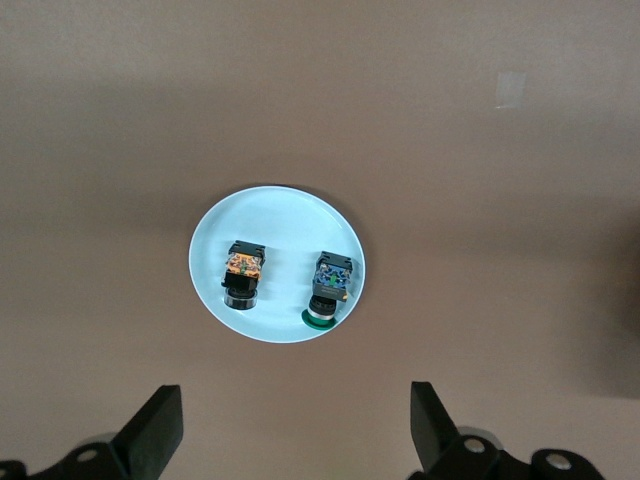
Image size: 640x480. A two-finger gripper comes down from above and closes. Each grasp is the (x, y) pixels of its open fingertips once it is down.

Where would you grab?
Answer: [[219, 266], [271, 277]]

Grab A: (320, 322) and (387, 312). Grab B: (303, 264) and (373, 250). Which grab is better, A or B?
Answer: B

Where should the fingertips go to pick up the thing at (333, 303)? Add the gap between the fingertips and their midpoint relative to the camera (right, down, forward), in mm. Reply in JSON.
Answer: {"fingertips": [[306, 258], [374, 254]], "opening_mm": 71, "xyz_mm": [18, 12, 409]}

